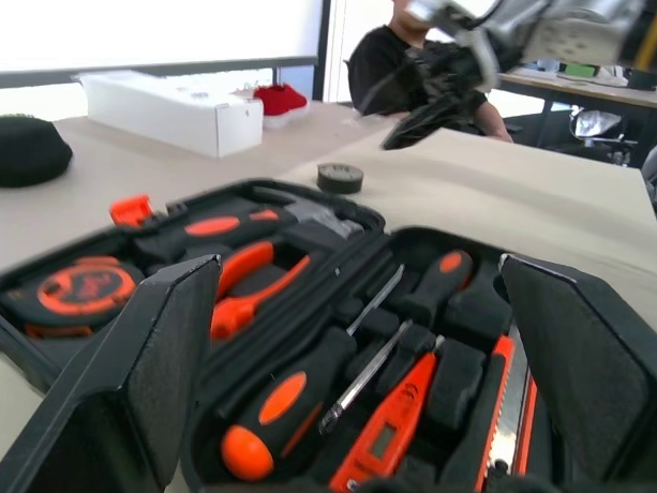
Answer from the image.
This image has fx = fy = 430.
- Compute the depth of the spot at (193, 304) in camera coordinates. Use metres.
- 0.083 m, roughly.
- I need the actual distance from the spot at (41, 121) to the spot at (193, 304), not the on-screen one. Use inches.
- Straight line: 17.6 in.
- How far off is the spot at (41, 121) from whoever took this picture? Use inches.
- I'd say 16.6 in.
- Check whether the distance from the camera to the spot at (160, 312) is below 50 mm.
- no
